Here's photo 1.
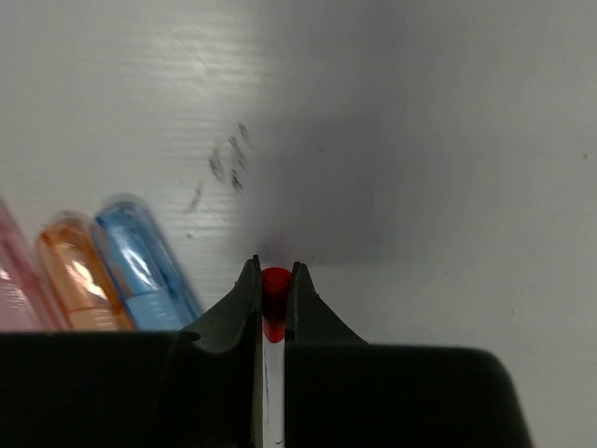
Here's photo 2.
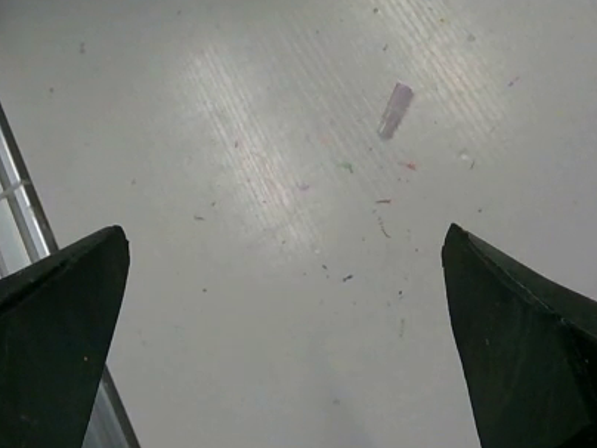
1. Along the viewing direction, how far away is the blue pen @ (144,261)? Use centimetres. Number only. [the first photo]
14.8
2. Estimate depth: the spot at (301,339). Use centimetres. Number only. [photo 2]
37.2
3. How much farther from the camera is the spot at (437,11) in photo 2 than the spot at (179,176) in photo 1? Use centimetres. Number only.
21.1
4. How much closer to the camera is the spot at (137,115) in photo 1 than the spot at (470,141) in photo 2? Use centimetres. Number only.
21.4
